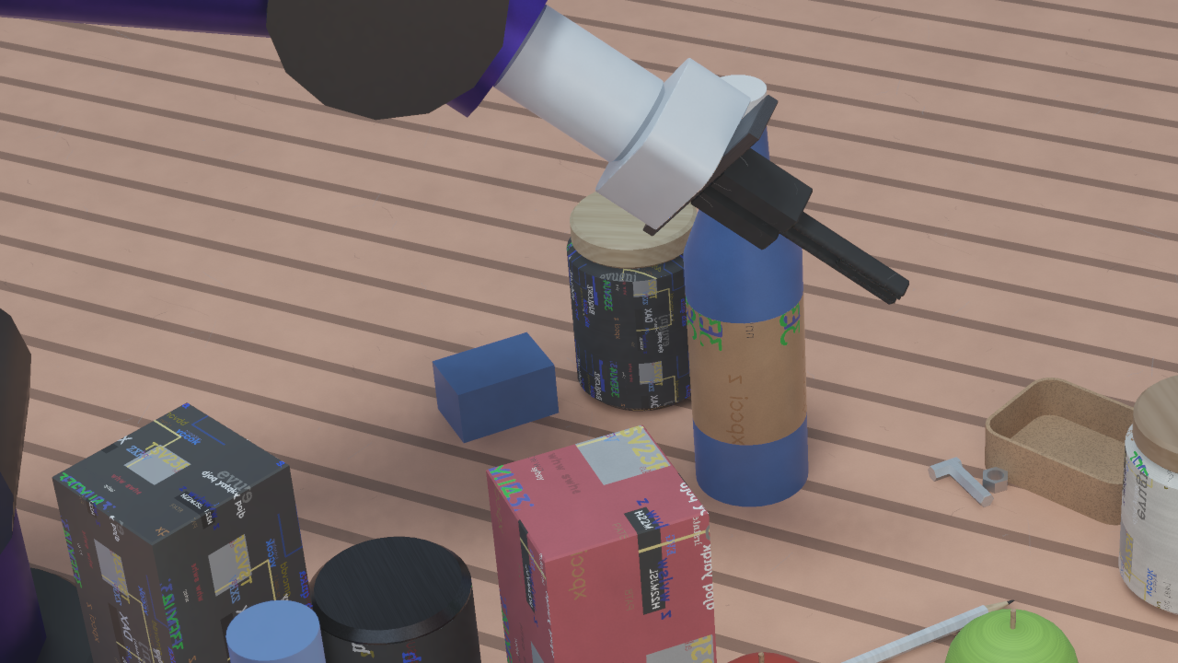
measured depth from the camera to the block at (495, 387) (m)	1.43
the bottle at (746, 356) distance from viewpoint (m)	1.32
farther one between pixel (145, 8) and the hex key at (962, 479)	hex key at (962, 479)
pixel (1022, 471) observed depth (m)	1.36
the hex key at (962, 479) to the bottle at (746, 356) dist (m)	0.14
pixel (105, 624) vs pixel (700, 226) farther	pixel (700, 226)
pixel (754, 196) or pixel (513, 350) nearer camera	pixel (754, 196)
